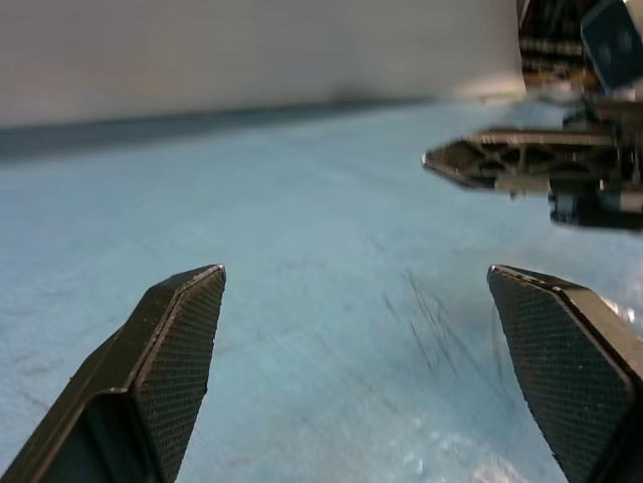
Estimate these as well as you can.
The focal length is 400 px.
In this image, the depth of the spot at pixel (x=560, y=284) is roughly 8cm.
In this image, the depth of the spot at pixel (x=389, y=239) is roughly 34cm.
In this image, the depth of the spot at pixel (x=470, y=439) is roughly 19cm.
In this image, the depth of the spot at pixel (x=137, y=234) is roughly 32cm.
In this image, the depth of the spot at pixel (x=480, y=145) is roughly 16cm.
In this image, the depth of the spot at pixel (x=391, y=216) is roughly 38cm.
